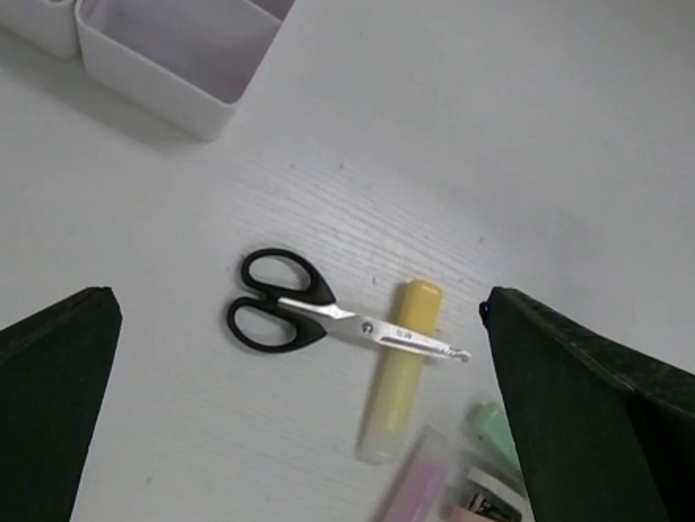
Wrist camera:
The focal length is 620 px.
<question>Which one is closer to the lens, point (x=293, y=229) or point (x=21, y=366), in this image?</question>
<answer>The nearer one is point (x=21, y=366).</answer>
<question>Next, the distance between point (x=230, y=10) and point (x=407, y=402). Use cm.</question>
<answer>Just about 25.6cm.</answer>
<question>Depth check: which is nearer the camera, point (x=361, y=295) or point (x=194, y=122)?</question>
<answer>Point (x=194, y=122), it seems.</answer>
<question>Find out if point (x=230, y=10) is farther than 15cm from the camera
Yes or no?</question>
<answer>yes</answer>
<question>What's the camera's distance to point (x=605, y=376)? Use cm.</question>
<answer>About 9.1cm from the camera.</answer>
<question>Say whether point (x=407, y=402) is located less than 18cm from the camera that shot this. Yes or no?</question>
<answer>no</answer>
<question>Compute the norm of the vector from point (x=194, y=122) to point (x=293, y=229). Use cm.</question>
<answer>About 9.2cm.</answer>
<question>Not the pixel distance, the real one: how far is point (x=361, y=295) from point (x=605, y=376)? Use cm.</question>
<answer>My estimate is 31.9cm.</answer>
